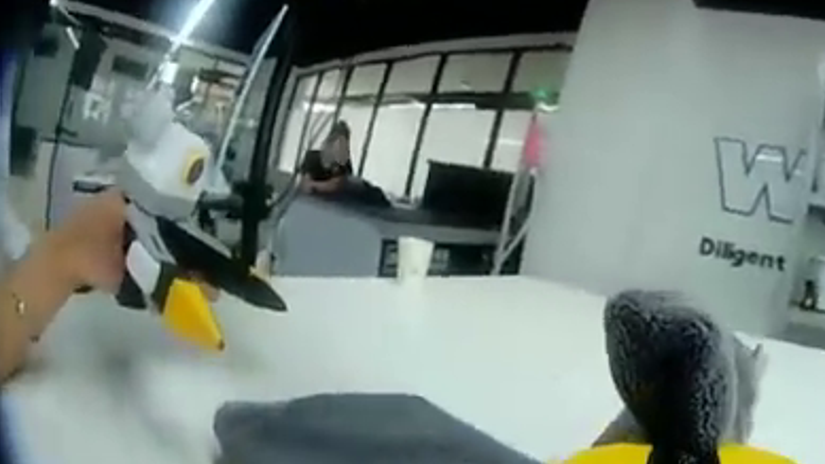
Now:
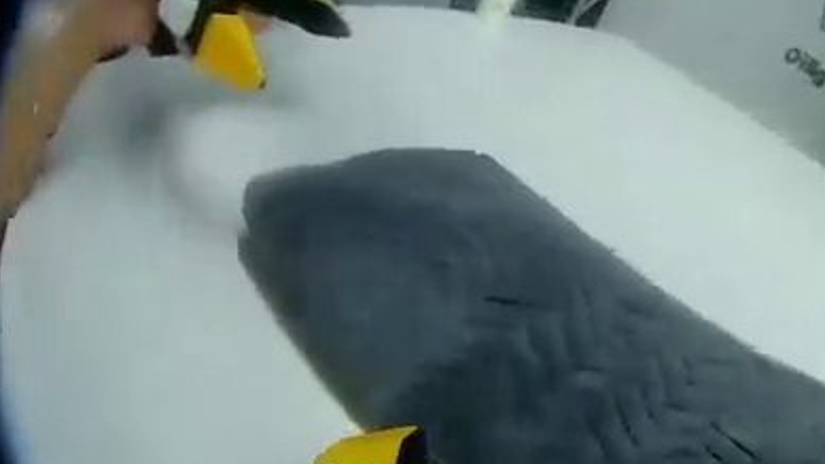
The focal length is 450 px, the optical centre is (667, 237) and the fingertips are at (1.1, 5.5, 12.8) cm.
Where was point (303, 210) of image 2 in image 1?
[264, 429]
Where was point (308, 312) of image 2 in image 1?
out of view
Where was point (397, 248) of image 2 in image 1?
out of view
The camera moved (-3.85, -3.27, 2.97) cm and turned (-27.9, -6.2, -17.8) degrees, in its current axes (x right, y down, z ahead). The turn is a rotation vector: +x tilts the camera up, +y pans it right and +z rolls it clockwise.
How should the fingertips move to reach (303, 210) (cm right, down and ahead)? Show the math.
Same point in image 1: (264, 429)
Lens distortion: too large to triangulate
Depth by eye ≈ 17.4 cm
Right of the camera ≈ -18.6 cm
Down from the camera ≈ -1.4 cm
From the fingertips = (right, down, depth) - fingertips = (-18.6, -1.4, 17.4) - (1.1, 5.5, 12.8) = (-19.7, -6.9, 4.6) cm
Would the fingertips close on that exact spot? no
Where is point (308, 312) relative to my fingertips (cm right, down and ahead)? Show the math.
Same point in image 1: out of view, so can't triangulate
Depth by eye ≈ 14.8 cm
Right of the camera ≈ -15.7 cm
Down from the camera ≈ 3.3 cm
From the fingertips = (right, down, depth) - fingertips = (-15.7, 3.3, 14.8) - (1.1, 5.5, 12.8) = (-16.8, -2.2, 2.0) cm
Would the fingertips close on that exact spot? no
